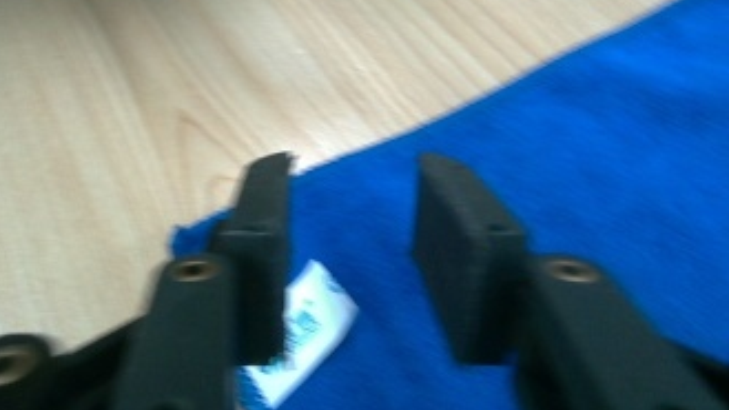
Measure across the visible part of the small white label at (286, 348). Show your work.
True size ≈ 3.5 cm
Opposite edges: (257, 386), (337, 285)
Size in pixels = √((337 − 257)² + (386 − 285)²) = 129 px
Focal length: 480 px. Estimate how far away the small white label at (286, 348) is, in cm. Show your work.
Distance = focal length × true size / size in pixels = 480 × 3.5 / 129 = 13.0 cm
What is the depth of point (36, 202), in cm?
15.9
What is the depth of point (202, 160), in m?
0.167
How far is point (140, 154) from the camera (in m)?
0.169
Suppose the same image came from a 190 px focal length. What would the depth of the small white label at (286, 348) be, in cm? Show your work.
Distance = focal length × true size / size in pixels = 190 × 3.5 / 129 = 5.2 cm
